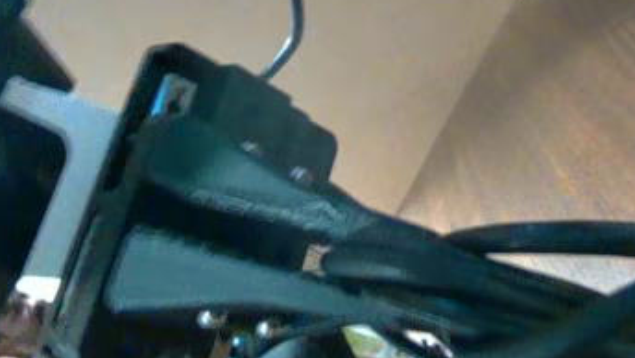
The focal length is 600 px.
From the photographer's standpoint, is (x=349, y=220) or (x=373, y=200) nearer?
(x=349, y=220)

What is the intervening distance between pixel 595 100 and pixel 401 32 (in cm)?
36.6

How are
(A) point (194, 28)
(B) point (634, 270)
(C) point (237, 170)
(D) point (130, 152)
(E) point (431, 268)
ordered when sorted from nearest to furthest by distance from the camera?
(E) point (431, 268), (C) point (237, 170), (D) point (130, 152), (B) point (634, 270), (A) point (194, 28)

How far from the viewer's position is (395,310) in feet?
0.414

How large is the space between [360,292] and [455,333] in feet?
0.079

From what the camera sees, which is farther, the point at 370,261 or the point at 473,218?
the point at 473,218

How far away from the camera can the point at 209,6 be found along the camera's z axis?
810mm

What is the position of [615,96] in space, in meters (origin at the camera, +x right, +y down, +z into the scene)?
(0.243, -0.067, 0.471)

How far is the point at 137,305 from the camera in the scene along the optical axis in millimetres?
154

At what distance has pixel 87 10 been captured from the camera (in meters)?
0.814

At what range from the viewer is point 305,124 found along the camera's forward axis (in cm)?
21.0

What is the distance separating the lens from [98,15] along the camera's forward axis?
2.682ft

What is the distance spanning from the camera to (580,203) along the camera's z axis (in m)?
0.461

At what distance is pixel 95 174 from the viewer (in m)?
0.171

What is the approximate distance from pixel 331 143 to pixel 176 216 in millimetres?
69

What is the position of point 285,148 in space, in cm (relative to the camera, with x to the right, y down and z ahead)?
(-1.1, -1.0, 20.6)

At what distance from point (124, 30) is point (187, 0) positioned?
97 millimetres

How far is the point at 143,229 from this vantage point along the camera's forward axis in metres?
0.162

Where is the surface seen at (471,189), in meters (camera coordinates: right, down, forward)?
(0.179, 0.012, 0.686)

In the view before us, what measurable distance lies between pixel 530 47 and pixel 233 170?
0.611 m

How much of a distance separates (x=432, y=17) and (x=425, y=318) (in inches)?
29.07

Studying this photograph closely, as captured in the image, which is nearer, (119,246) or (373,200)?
(119,246)

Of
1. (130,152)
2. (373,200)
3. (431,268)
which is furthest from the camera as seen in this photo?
(373,200)
